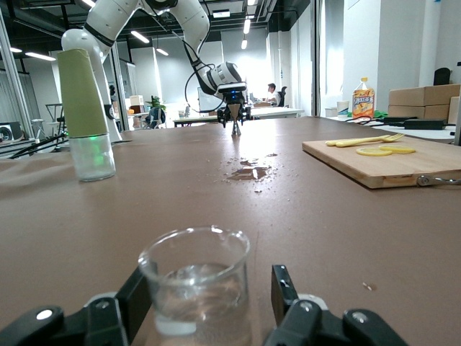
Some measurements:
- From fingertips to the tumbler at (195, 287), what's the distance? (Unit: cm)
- Right now, the tumbler at (195, 287) is 1.3 centimeters from the gripper tips.
